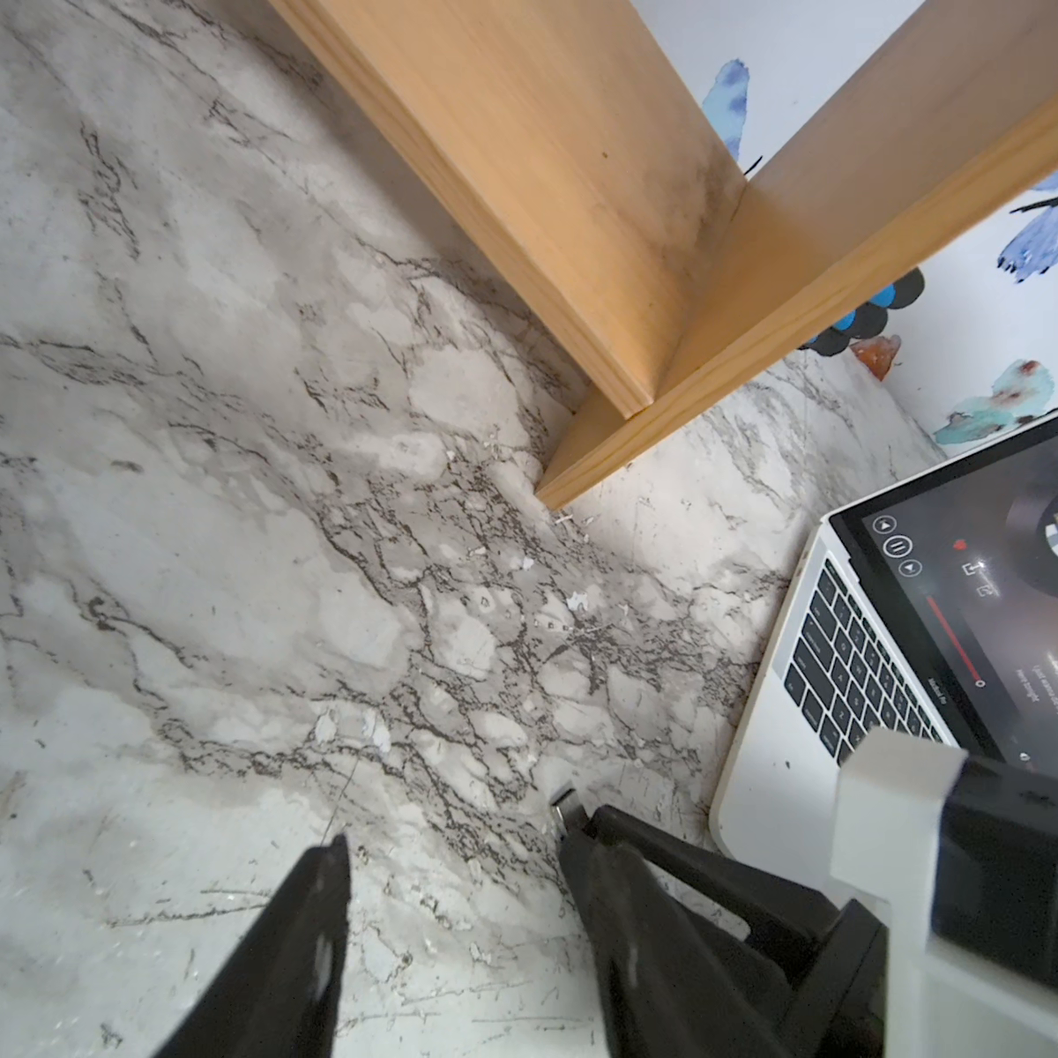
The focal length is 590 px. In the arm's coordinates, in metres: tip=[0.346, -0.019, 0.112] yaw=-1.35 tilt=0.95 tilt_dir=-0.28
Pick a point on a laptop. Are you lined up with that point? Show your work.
Laptop: at (1051, 607)
Spot straight below the gripper: (273, 819)
Error right in the picture ≈ 0.410 m
Error up in the picture ≈ 0.090 m
Picture right, in the arm's axes = (cos(yaw), sin(yaw)) = (cos(-1.35), sin(-1.35)) = (0.219, -0.976)
Picture up, in the arm's axes = (-sin(yaw), cos(yaw)) = (0.976, 0.219)
Move = error right × picture right + error up × picture up = 0.410 × (0.219, -0.976) + 0.090 × (0.976, 0.219) = (0.178, -0.380) m
New position = tip + move = (0.346, -0.019) + (0.178, -0.380) = (0.524, -0.399) m
Distance to move = √(0.178² + (-0.380)²) = 0.420 m
Lined up (within 0.02 m)? 0.420 ≥ 0.02, so no
